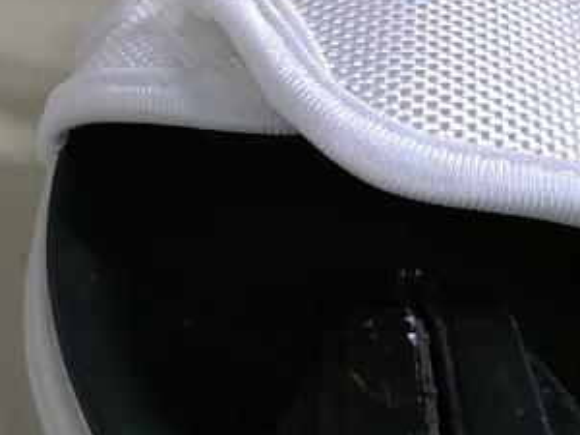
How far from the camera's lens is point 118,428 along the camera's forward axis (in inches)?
3.51

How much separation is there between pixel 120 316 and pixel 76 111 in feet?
0.096

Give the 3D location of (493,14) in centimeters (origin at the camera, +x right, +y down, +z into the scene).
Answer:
(2.6, -2.6, 9.6)

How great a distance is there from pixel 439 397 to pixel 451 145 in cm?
2.7

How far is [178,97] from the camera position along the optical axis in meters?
0.096

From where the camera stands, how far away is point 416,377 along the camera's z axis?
68mm

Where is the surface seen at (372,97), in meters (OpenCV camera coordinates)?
(0.009, -0.013, 0.082)

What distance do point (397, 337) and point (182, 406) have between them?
3.1 cm

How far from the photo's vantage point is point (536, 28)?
9.6 centimetres

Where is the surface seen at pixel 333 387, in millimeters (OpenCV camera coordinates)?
(4, 16, 70)

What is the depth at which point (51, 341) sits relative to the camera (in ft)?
0.319

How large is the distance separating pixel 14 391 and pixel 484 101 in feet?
0.240

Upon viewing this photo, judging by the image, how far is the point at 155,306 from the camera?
98 mm

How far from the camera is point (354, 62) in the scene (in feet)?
0.283

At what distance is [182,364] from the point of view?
94 mm

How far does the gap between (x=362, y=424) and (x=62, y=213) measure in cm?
5.8

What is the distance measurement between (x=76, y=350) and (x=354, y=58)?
0.160 ft

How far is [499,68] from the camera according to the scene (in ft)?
0.292
